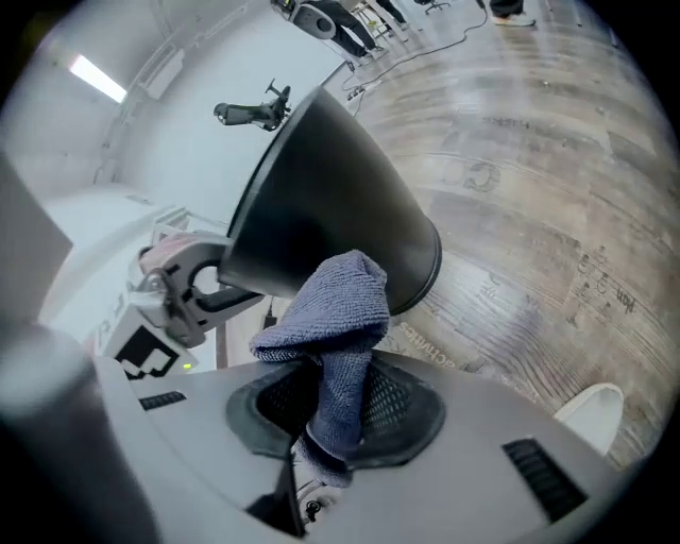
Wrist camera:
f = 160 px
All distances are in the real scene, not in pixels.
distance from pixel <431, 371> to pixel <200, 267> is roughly 20.0 centimetres
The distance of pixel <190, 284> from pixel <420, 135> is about 54.3 centimetres.
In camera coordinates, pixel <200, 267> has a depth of 13.0 centimetres.
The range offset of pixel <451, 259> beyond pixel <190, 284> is 9.4 centimetres.
